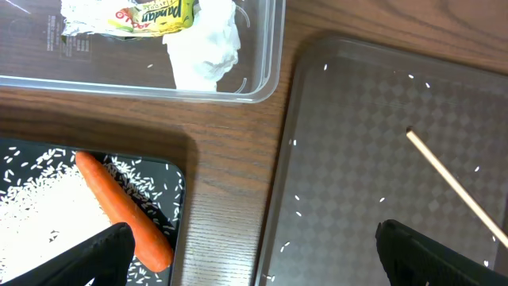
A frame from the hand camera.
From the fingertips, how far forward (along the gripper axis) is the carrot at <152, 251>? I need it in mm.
104 millimeters
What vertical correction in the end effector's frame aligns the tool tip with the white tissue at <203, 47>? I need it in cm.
up: 4.6 centimeters
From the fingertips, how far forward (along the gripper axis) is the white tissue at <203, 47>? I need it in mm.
191 millimeters
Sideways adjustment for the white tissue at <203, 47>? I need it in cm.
left: 5.0 centimeters
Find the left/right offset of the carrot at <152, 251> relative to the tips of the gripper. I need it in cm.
left: 9.8 centimeters
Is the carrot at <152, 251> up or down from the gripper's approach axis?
down
